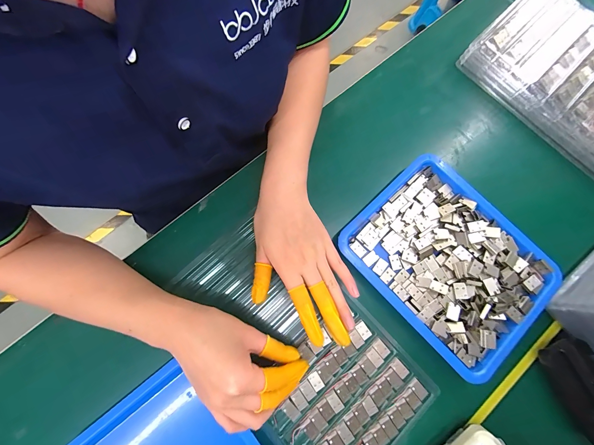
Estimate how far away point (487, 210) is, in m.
0.30
